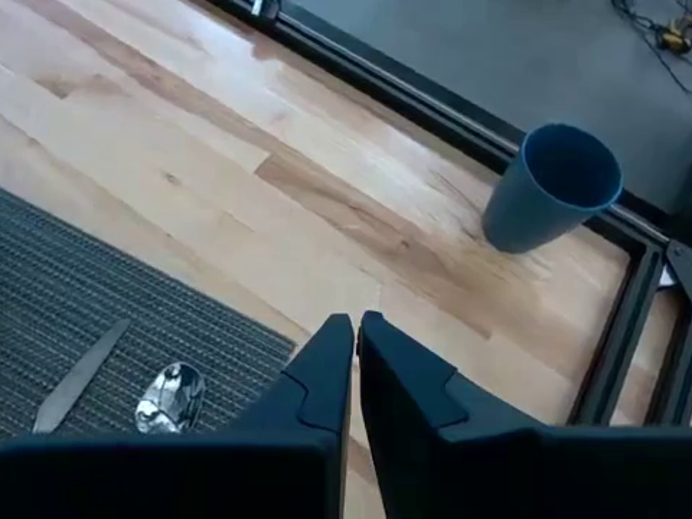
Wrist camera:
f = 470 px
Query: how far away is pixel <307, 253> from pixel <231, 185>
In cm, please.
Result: 9.6 centimeters
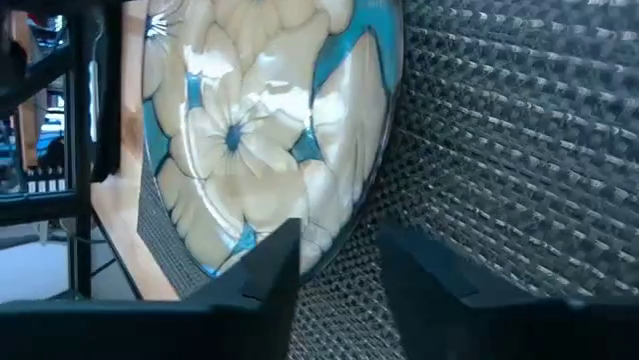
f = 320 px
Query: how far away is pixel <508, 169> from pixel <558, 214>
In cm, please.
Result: 1.9 centimeters
